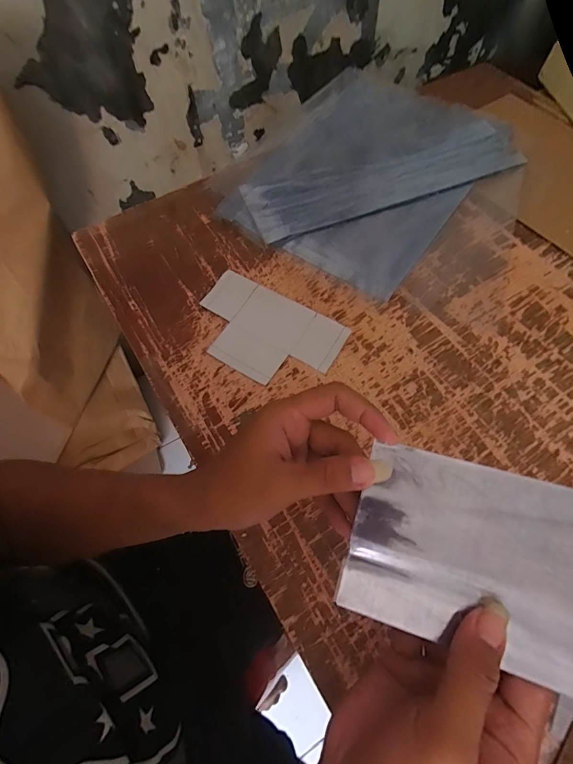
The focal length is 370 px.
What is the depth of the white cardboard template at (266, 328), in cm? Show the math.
Opposite edges: (200, 302), (330, 367)
Actual size ~ 16.1 cm
Apparent size = sqrt((330 - 200)**2 + (367 - 302)**2) = 145 px
Depth = focal length * actual size / apparent size = 370 * 16.1 / 145 = 41.1 cm
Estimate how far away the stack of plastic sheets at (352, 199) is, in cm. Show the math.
Opposite edges: (217, 213), (522, 157)
Actual size ~ 44.1 cm
Apparent size = sqrt((522 - 217)**2 + (213 - 157)**2) = 310 px
Depth = focal length * actual size / apparent size = 370 * 44.1 / 310 = 52.6 cm
